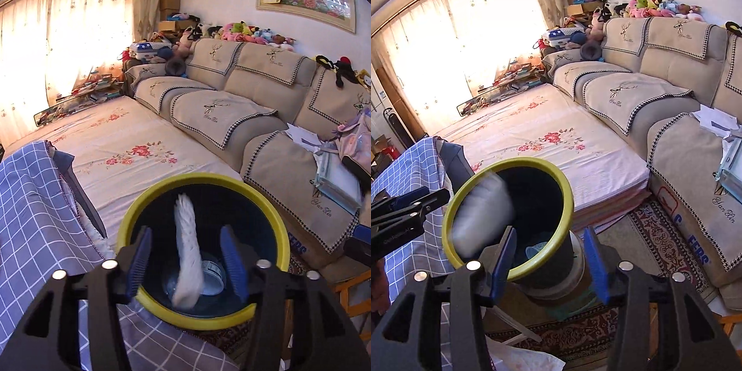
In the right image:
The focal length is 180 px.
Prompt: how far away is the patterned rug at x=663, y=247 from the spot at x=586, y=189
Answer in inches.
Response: Approx. 20.1 in

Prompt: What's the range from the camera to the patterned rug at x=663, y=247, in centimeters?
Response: Approx. 77.1 cm

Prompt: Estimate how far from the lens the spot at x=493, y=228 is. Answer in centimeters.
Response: Approx. 33.5 cm

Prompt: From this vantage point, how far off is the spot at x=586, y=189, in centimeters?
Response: Approx. 87.9 cm

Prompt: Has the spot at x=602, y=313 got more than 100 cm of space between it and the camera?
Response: No

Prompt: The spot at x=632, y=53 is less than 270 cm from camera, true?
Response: Yes

